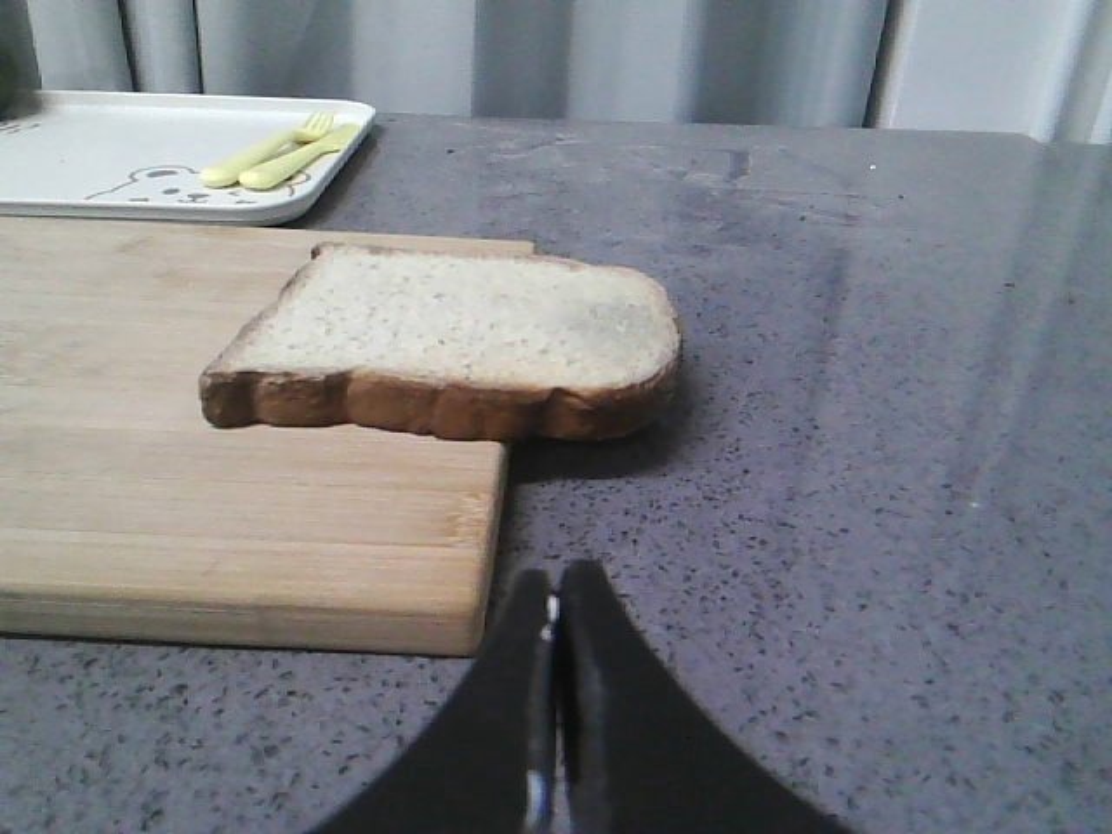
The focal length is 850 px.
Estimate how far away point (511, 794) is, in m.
0.065
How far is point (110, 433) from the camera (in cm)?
24.4
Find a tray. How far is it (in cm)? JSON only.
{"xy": [87, 155], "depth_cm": 53.8}
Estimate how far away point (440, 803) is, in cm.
6.4
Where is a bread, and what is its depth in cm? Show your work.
Position in the image: (445, 346)
Edge pixels: (241, 333), (678, 356)
Apparent size = √((678 - 241)² + (356 - 333)²) = 438 px
Real size ≈ 13.4 cm
Distance from the camera = focal length × real size / apparent size = 850 × 13.4 / 438 = 26.0 cm
